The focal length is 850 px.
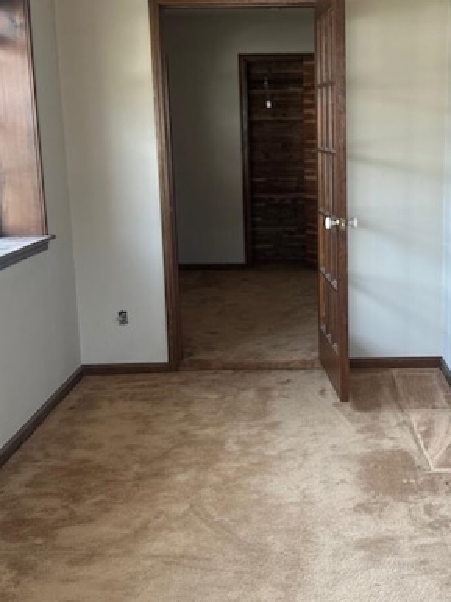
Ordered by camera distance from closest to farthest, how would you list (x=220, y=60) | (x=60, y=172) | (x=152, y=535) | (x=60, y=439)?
(x=152, y=535) < (x=60, y=439) < (x=60, y=172) < (x=220, y=60)

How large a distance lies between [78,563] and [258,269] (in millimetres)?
5776

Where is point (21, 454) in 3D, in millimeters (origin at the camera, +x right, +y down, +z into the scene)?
(-905, 690, 3892)

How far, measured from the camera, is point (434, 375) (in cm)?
483

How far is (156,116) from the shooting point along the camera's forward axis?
4844 millimetres

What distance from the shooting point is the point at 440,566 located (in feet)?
8.82

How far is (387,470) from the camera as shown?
138 inches

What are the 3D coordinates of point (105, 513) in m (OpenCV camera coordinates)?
(-0.45, 0.80, 3.24)

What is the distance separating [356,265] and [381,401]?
899mm

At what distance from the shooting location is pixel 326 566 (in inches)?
108

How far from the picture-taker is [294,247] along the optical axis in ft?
28.3

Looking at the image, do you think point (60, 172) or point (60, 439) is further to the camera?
point (60, 172)

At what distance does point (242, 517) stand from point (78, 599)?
28.3 inches

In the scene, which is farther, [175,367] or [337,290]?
[175,367]

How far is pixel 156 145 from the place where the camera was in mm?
4871

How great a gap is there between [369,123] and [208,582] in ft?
9.63

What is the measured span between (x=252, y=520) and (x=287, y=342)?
2.56 m

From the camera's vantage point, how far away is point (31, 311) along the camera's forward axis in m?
4.26

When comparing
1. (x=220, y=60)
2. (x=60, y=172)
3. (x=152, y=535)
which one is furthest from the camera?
(x=220, y=60)

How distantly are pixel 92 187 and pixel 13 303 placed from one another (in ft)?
3.84

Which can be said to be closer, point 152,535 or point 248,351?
point 152,535

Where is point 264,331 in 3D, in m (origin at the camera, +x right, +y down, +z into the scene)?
(0.28, 0.21, 5.90)

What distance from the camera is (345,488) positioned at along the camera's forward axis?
3328mm
